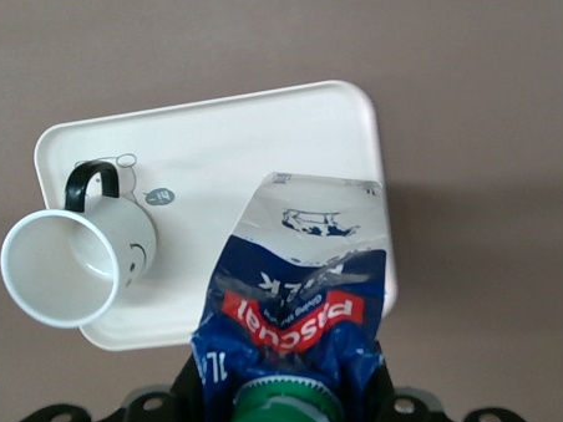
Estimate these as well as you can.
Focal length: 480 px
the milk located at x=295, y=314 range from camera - 0.161 m
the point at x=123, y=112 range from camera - 0.446 m
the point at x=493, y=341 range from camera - 0.442 m
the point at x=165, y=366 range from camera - 0.499 m
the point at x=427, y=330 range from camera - 0.449 m
